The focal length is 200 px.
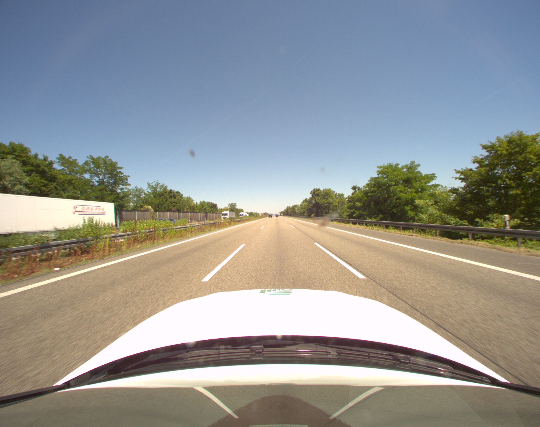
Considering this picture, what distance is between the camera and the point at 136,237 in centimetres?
1036

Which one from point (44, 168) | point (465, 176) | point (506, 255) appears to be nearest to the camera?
point (506, 255)

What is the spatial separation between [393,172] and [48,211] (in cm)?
3614

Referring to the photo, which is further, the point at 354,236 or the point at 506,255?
the point at 354,236

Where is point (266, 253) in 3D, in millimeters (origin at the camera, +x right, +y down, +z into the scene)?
(-282, 1614, 7980)

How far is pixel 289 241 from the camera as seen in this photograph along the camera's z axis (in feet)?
37.8

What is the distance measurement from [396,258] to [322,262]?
104 inches

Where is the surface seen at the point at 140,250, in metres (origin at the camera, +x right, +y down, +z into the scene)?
(-6.28, 1.77, 9.49)

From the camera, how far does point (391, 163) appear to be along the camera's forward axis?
25.8 m

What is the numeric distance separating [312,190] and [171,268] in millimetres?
57657

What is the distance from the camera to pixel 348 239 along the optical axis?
39.3 ft

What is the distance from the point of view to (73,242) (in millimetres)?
8180

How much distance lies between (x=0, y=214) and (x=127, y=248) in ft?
46.3

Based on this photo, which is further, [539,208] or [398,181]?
[398,181]

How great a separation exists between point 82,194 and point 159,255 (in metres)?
36.2

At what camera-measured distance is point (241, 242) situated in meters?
11.3

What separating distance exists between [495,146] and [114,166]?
47.3 meters

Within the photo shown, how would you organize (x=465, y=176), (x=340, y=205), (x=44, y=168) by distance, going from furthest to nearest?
(x=340, y=205), (x=44, y=168), (x=465, y=176)

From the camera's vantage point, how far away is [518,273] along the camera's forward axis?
16.0ft

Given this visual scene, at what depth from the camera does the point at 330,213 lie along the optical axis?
46236 millimetres

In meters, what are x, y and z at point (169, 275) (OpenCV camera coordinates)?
(-2.70, 1.63, 5.25)

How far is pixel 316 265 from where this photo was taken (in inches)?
236

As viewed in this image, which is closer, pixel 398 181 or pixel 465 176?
pixel 465 176
